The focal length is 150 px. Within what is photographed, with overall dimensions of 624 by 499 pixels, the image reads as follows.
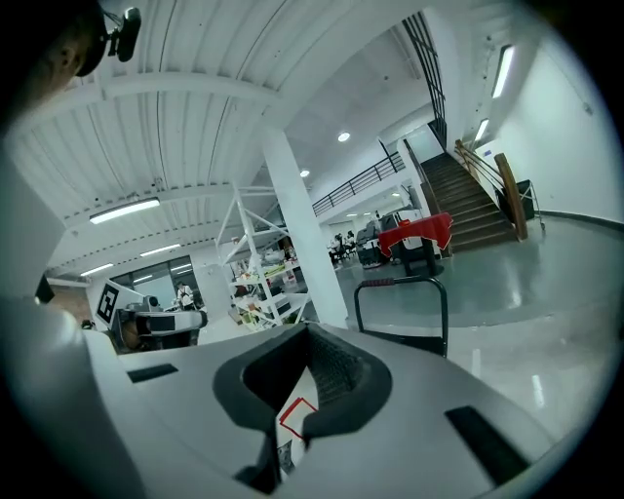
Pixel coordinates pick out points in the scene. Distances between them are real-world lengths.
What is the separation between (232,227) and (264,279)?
1209mm

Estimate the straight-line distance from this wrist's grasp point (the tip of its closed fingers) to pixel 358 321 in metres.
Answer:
0.883

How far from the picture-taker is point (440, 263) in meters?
1.823

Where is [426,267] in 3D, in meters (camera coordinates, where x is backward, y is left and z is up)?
(-1.900, -1.801, -0.220)

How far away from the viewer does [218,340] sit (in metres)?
2.481

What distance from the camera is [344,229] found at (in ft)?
29.275

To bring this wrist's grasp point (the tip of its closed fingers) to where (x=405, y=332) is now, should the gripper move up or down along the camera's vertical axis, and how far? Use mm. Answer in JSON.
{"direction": "down", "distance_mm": 627}

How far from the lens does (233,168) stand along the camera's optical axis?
2.169m

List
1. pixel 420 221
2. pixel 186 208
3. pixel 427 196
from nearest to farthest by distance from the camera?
pixel 420 221 → pixel 427 196 → pixel 186 208

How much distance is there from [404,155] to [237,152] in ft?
9.795

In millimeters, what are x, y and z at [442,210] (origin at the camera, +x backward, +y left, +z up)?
(-2646, -3078, 999)

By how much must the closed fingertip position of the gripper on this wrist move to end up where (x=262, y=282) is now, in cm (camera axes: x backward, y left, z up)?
(-114.7, 40.0, -20.3)

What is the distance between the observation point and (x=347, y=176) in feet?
23.006

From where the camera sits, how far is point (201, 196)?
221.0cm

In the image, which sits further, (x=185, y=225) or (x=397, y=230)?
(x=185, y=225)

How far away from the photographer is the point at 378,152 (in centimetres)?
567.6

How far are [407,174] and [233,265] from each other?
7893mm

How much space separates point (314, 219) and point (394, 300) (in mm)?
1313

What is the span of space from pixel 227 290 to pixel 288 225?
5.070 meters

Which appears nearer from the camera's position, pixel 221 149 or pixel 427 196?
pixel 221 149

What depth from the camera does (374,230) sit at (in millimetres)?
3265

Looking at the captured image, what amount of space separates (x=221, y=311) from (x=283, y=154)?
18.445ft

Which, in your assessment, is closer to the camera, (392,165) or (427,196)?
(427,196)

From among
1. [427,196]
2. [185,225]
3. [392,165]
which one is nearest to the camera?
[427,196]

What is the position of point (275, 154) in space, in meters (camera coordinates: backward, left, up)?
(-1.424, 0.369, 1.089)

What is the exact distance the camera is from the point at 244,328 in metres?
2.811

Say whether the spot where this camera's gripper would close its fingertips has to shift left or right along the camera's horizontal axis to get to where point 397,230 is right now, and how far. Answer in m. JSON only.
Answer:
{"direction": "right", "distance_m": 1.058}
